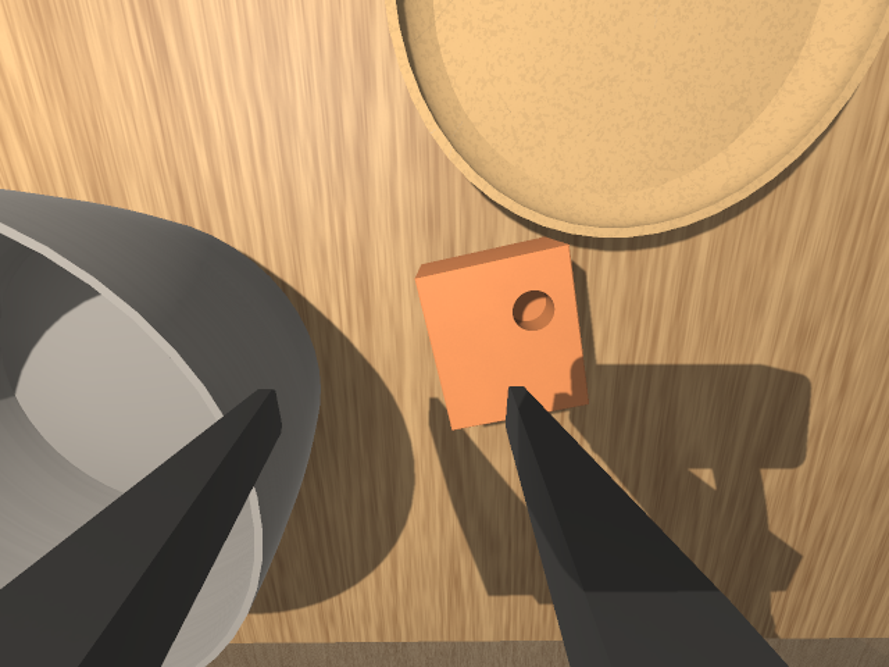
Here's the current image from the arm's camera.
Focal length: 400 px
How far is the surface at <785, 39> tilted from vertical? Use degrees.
90°
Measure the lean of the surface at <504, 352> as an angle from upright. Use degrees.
90°
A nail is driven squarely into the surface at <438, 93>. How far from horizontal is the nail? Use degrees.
54°
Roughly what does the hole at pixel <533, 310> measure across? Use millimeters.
16 mm
